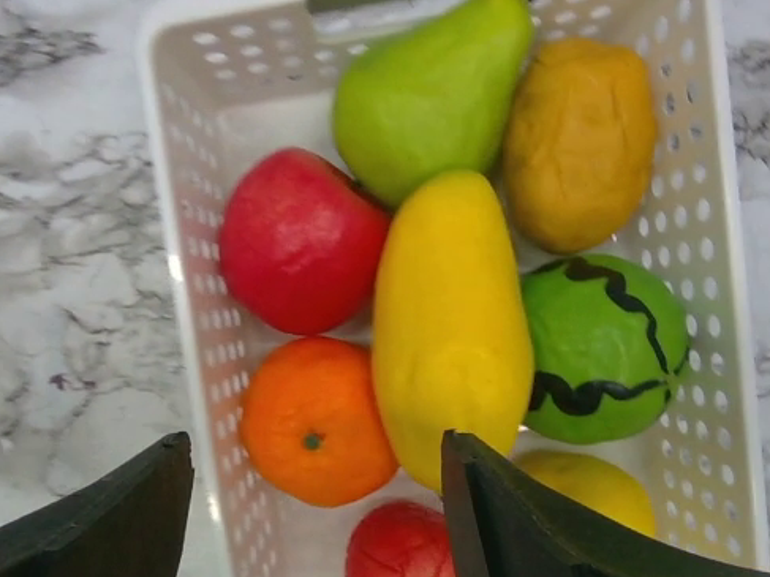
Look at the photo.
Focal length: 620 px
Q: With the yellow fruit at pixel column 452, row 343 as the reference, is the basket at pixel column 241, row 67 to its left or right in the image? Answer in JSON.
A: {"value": "left"}
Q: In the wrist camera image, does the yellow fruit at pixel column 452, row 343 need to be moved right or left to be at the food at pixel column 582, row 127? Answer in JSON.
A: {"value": "right"}
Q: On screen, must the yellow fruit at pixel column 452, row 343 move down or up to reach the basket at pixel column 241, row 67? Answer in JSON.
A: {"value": "up"}
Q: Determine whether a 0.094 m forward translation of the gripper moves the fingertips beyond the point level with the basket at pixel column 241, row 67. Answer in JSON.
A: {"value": false}
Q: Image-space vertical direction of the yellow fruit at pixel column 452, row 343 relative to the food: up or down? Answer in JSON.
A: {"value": "down"}
